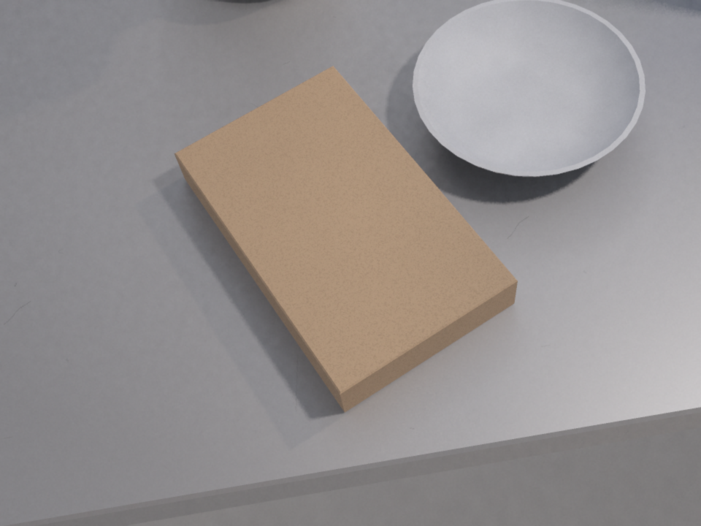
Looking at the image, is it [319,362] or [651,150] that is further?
[651,150]

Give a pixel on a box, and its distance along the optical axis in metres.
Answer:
(345, 235), 0.498 metres

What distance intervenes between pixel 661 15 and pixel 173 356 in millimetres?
364

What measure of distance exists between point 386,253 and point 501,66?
16.0cm

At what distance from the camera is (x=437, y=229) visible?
0.495m

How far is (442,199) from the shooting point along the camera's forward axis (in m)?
0.504

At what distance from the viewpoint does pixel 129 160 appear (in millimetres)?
568

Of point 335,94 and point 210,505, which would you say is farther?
point 335,94

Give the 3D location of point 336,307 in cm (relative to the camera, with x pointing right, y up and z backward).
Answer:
(-0.7, -2.3, -47.8)

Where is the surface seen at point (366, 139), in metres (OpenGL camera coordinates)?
(0.009, 0.069, -0.527)

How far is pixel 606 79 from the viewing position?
21.77 inches

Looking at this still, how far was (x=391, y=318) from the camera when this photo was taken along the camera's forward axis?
18.59 inches

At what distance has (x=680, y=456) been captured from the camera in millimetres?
1228

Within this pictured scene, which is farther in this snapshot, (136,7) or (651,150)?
(136,7)

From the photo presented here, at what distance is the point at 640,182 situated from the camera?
530mm

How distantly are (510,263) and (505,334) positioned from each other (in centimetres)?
4.2

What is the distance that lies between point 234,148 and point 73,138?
0.380ft

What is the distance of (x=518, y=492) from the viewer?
122.4cm
